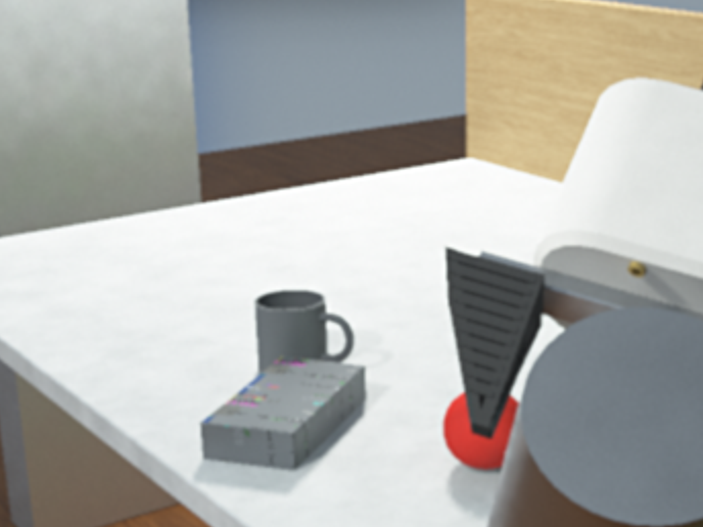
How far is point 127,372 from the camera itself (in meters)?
1.49

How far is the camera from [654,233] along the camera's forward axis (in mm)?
357

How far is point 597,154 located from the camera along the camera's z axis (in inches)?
14.90

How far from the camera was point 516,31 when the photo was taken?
2.29 metres

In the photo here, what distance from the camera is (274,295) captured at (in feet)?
4.89

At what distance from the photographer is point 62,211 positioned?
261.0cm

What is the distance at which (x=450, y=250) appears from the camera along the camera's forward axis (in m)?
0.38
